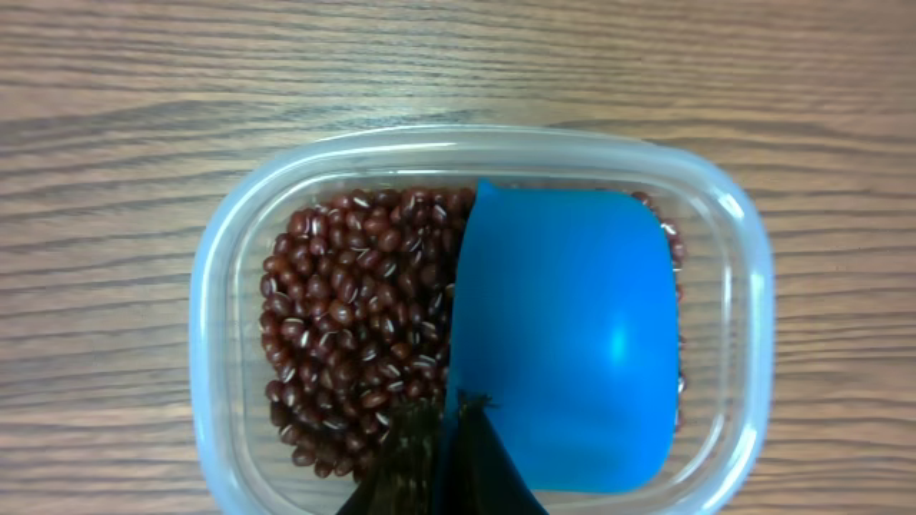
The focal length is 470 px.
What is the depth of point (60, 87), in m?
0.17
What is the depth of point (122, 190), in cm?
17.5
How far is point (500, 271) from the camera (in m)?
0.10
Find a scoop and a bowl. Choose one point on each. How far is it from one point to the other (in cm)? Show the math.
Scoop: pixel (564, 312), depth ≈ 9.9 cm
Bowl: pixel (431, 156), depth ≈ 12.3 cm
Gap across the image ≈ 4.8 cm
Depth gap = 12.3 − 9.9 = 2.4 cm
Distance = √(gap across the image² + depth gap²) = √(4.8² + 2.4²) = 5.4 cm
